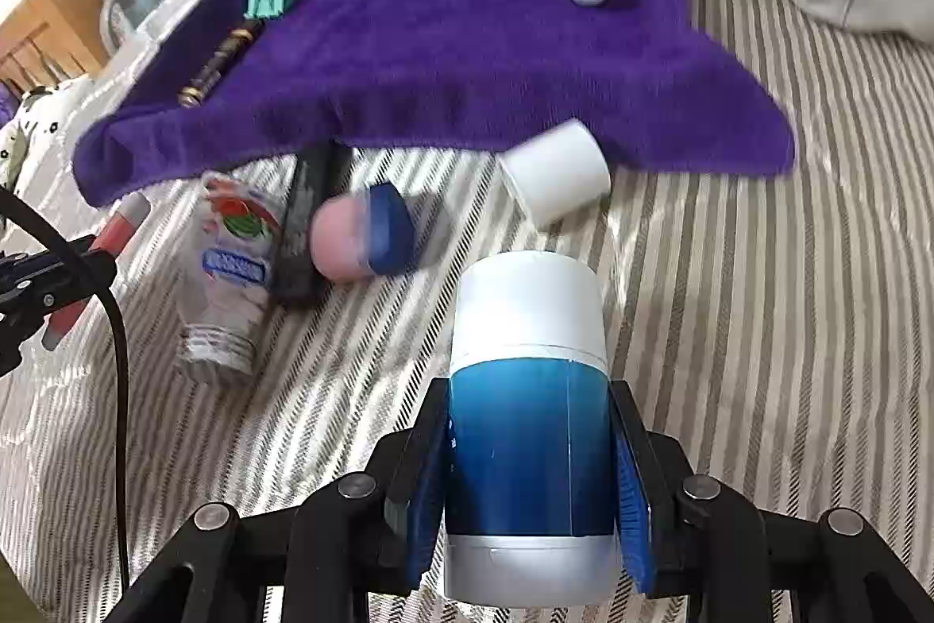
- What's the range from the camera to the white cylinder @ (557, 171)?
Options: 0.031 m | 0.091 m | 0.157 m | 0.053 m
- 0.157 m
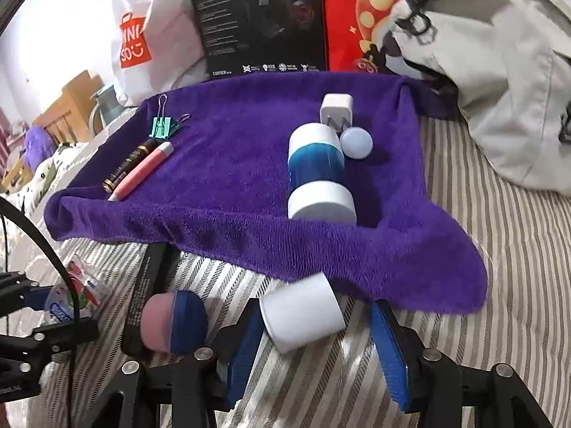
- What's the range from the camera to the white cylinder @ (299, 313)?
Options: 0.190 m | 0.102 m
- 0.102 m
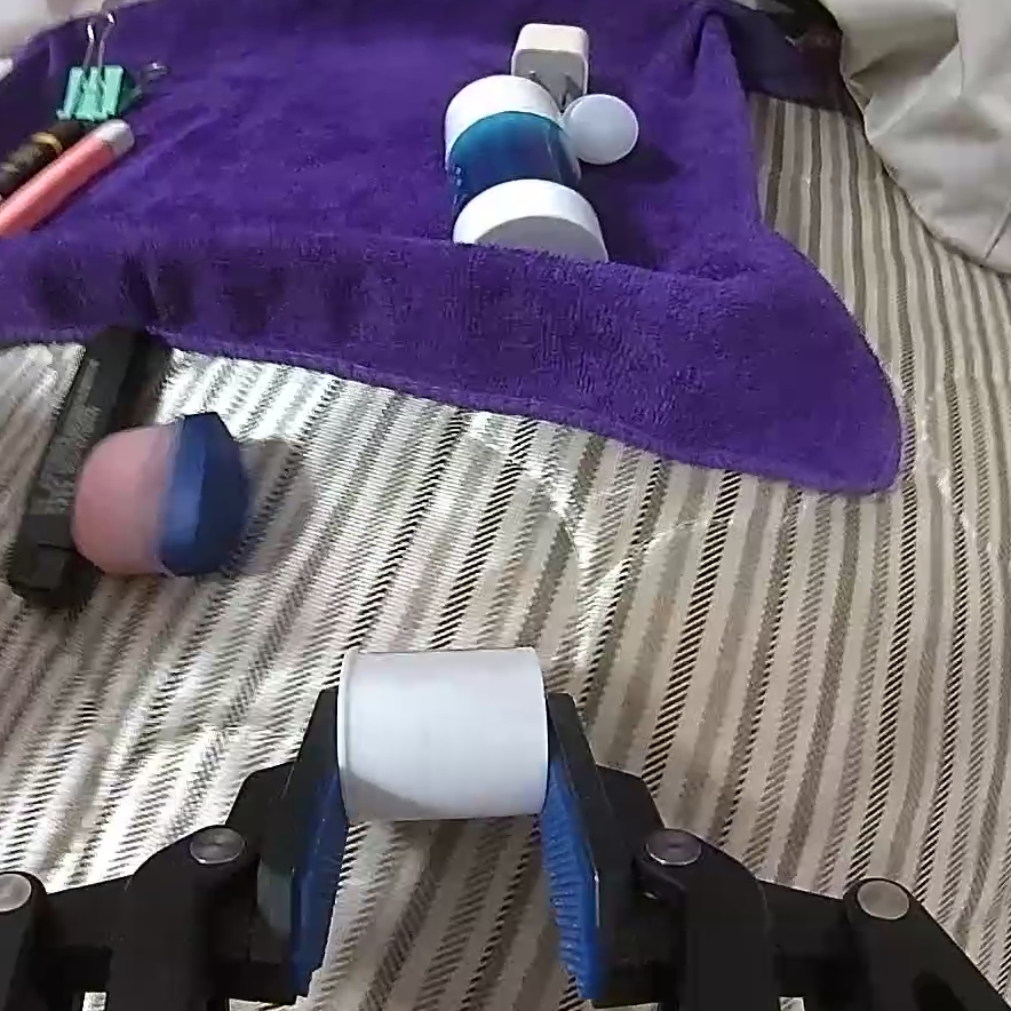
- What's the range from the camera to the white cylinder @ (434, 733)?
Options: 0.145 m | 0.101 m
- 0.101 m
